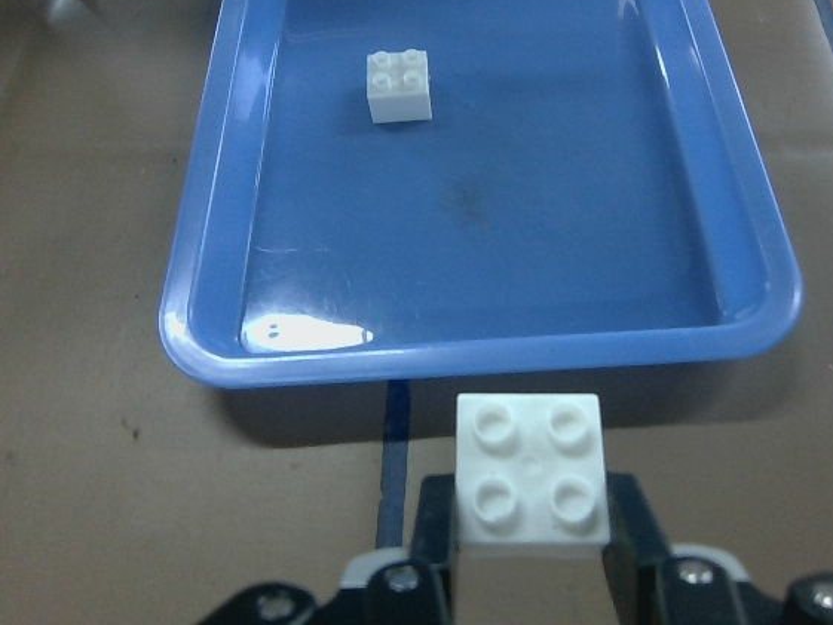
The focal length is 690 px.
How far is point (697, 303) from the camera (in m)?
0.310
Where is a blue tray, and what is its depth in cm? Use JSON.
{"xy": [579, 216], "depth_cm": 33.7}
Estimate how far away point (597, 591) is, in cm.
25.3
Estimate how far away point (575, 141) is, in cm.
36.2
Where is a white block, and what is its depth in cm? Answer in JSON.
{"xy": [529, 450], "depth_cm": 14.7}
